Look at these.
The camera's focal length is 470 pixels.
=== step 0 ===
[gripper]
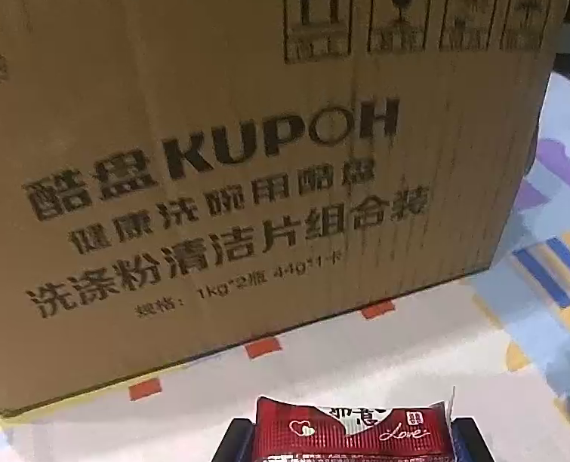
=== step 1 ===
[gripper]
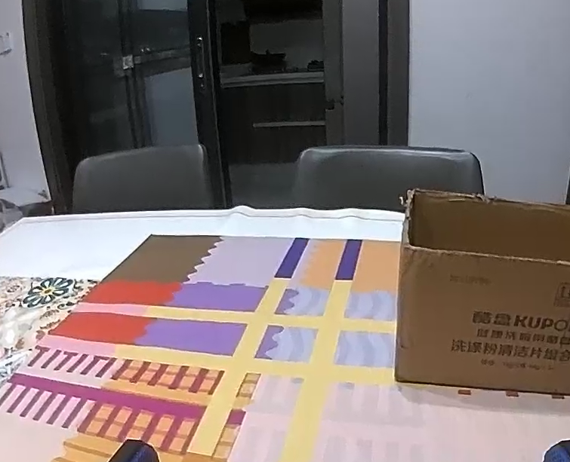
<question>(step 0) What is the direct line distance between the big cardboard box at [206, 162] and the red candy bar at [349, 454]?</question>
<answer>3.2 inches.</answer>
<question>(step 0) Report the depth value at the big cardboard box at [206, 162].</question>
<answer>4.7 inches.</answer>
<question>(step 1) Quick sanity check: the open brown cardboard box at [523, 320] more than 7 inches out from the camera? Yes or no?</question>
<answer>Yes.</answer>
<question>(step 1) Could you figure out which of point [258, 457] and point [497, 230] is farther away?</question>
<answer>Point [497, 230].</answer>
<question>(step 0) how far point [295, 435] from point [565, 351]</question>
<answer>5.1 inches.</answer>
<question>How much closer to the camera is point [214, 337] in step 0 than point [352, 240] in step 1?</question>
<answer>23.3 inches.</answer>
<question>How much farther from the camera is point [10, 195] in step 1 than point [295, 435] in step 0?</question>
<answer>72.6 inches.</answer>
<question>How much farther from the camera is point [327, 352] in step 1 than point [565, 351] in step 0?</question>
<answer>13.1 inches.</answer>
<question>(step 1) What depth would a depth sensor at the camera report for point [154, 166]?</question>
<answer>42.3 inches.</answer>
